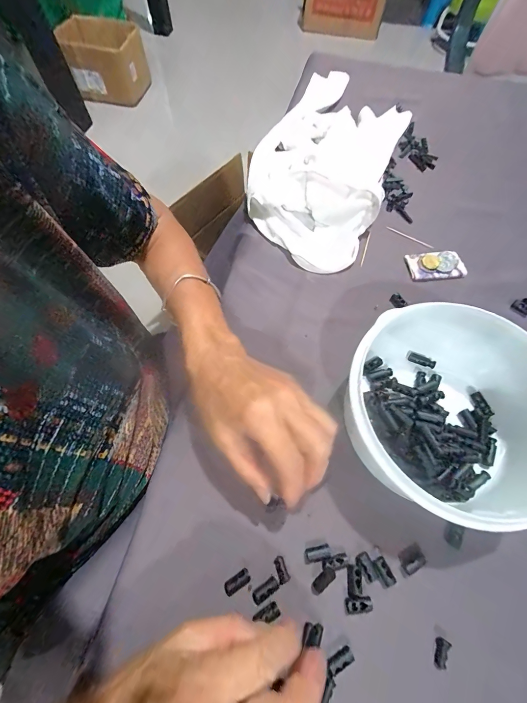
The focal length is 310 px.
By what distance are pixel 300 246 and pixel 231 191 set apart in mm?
539

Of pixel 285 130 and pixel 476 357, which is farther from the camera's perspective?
pixel 285 130

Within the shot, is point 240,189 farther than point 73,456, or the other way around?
point 240,189

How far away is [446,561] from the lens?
24.2 centimetres

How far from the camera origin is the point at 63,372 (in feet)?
0.766

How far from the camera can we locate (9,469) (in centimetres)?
19.8

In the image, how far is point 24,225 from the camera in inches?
7.81

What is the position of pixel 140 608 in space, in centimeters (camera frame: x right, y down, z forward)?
(-9.0, 18.8, 22.4)

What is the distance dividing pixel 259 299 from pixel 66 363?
0.194 m

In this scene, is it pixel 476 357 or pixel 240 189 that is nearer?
pixel 476 357

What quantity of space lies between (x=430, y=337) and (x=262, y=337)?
164 mm

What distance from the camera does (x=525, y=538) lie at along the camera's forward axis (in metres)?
0.246

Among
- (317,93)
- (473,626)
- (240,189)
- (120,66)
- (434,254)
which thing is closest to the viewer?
(473,626)

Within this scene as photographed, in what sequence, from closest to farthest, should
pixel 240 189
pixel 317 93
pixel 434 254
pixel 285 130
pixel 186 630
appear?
pixel 186 630
pixel 434 254
pixel 285 130
pixel 317 93
pixel 240 189

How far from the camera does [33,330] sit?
207 mm

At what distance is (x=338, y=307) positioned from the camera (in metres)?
0.342

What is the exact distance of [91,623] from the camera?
27.3 cm

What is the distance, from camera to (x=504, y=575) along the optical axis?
0.237 m

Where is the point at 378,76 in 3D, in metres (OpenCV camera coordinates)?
(0.213, -0.512, 0.570)

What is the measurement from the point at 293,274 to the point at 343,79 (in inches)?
16.36

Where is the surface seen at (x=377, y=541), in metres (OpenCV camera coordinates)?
(0.091, 0.153, 0.247)

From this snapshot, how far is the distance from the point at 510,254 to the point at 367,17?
1.901 meters

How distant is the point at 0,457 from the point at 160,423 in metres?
0.189
